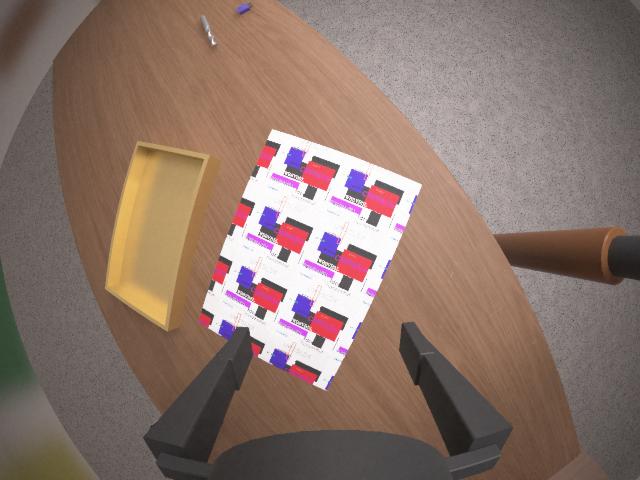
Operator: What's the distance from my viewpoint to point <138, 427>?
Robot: From where the picture was taken, point <138, 427> is about 156.5 cm away.
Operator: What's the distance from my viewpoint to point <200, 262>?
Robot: From where the picture was taken, point <200, 262> is about 36.9 cm away.
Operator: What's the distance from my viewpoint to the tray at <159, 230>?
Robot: From where the picture was taken, the tray at <159, 230> is about 38.0 cm away.
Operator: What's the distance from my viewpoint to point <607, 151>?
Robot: From where the picture was taken, point <607, 151> is about 97.8 cm away.
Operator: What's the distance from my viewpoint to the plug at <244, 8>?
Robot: From where the picture was taken, the plug at <244, 8> is about 35.4 cm away.
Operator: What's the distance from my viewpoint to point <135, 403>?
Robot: From where the picture was taken, point <135, 403> is about 155.5 cm away.
